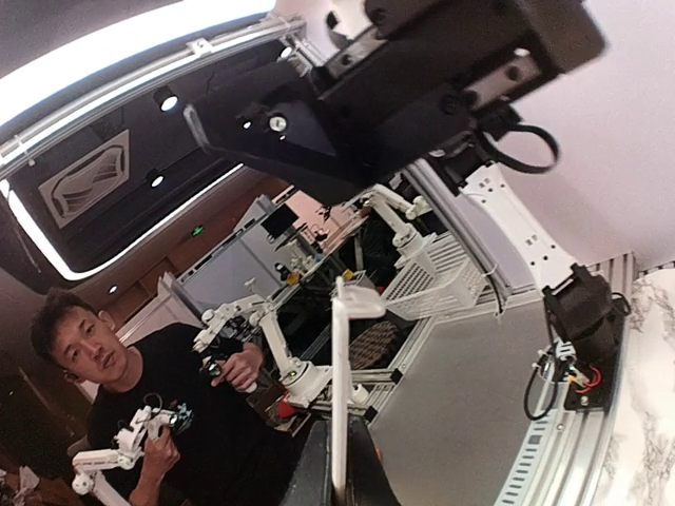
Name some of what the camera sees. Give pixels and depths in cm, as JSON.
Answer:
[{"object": "dark ceiling", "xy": [137, 121], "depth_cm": 279.2}, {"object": "pale rectangular emblem panel", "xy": [88, 179], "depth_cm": 271.8}]

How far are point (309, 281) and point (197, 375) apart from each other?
238.8cm

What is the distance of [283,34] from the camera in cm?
60.9

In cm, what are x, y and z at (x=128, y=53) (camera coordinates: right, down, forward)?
(-27.8, -27.3, 39.9)

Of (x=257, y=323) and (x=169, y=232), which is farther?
(x=169, y=232)

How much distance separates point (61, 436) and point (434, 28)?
5008 millimetres

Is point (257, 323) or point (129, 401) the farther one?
point (257, 323)

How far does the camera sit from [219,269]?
354.1cm

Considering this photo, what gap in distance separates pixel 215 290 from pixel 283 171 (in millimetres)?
3563

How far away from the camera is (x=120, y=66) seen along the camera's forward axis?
404 mm

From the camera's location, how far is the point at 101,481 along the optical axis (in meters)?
0.647

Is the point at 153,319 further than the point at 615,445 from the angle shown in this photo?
Yes

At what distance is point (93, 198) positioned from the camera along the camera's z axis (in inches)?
117.37

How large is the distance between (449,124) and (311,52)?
62.3 centimetres

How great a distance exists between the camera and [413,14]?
11.8 cm

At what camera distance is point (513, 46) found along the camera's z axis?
112 millimetres

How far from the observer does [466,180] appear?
18.45 inches

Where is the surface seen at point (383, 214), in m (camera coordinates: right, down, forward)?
(0.205, -0.136, 1.363)
